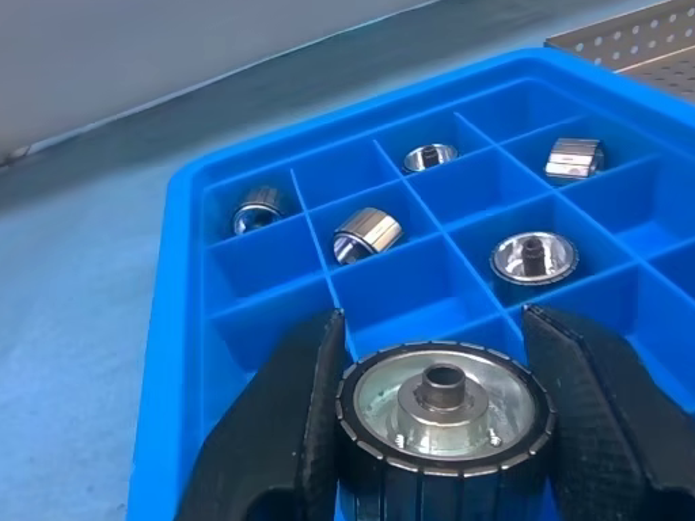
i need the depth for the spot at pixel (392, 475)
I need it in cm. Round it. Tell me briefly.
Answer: Seen from the camera, the spot at pixel (392, 475) lies at a depth of 7 cm.
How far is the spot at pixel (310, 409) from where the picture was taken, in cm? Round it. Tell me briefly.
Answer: The depth of the spot at pixel (310, 409) is 7 cm.
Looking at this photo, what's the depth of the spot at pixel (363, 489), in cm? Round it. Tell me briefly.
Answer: The z-distance from the camera to the spot at pixel (363, 489) is 7 cm.
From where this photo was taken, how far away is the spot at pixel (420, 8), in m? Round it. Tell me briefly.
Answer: The spot at pixel (420, 8) appears at a camera distance of 0.66 m.
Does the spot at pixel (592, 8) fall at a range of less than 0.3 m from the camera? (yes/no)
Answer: No.
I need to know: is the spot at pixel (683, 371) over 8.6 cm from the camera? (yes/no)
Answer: Yes.
